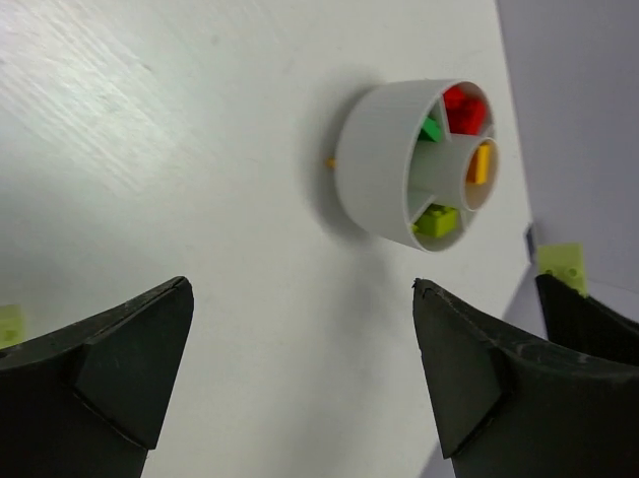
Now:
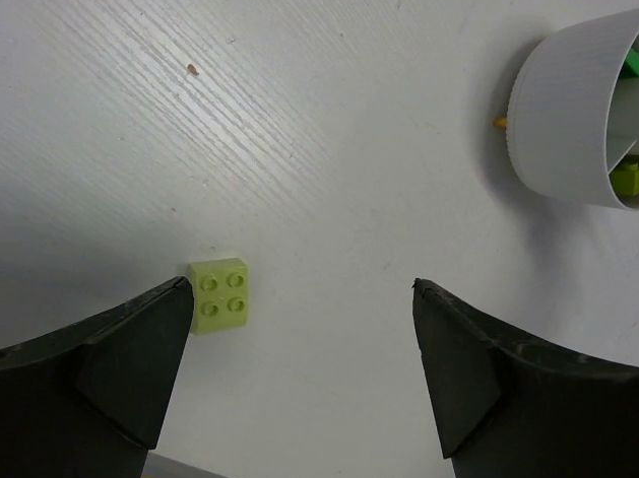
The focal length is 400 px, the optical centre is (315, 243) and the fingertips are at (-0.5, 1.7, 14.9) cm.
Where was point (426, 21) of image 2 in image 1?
[248, 59]
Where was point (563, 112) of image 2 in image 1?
[374, 163]
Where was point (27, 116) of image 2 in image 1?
out of view
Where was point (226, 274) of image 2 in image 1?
out of view
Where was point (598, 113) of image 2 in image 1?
[399, 165]
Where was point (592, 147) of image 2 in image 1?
[395, 199]
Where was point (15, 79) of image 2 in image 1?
out of view
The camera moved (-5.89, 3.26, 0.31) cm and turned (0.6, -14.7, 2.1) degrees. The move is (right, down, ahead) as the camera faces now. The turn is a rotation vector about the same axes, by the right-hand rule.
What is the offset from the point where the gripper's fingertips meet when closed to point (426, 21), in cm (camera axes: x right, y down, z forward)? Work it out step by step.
In image 1: (248, 59)
Lens distortion: small
Corrected for the turn = (248, 59) rotated by (-0.6, 14.7, -2.1) degrees = (345, 67)
Shift in x = 345 - 426 = -81 px
Pixels from centre = 345 - 315 = 30 px
Depth = (focal length × move right - pixels from centre × move ahead) / shift = (400 × (-5.89) - 30 × 0.31) / (-81) = (-2356 - 9.3) / (-81) = -2365.3 / (-81) = 29.2 cm
Right of the camera ≈ 8.2 cm
Down from the camera ≈ -16.3 cm
Offset = (right, down, depth) - fingertips = (8.2, -16.3, 29.2) - (-0.5, 1.7, 14.9) = (8.7, -18.0, 14.3) cm
Is that point where the fingertips would close? no
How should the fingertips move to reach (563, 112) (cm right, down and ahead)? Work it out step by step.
In image 1: (374, 163)
Lens distortion: small
Corrected for the turn = (374, 163) rotated by (-0.6, 14.7, -2.1) degrees = (482, 157)
Shift in x = 482 - 563 = -81 px
Pixels from centre = 482 - 315 = 167 px
Depth = (focal length × move right - pixels from centre × move ahead) / shift = (400 × (-5.89) - 167 × 0.31) / (-81) = (-2356 - 51.77) / (-81) = -2407.77 / (-81) = 29.7 cm
Right of the camera ≈ 18.6 cm
Down from the camera ≈ -9.9 cm
Offset = (right, down, depth) - fingertips = (18.6, -9.9, 29.7) - (-0.5, 1.7, 14.9) = (19.1, -11.6, 14.8) cm
Is that point where the fingertips would close? no
